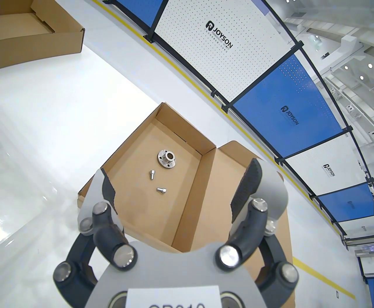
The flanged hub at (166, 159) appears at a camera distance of 35.4 centimetres.
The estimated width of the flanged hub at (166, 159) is 4.5 centimetres.
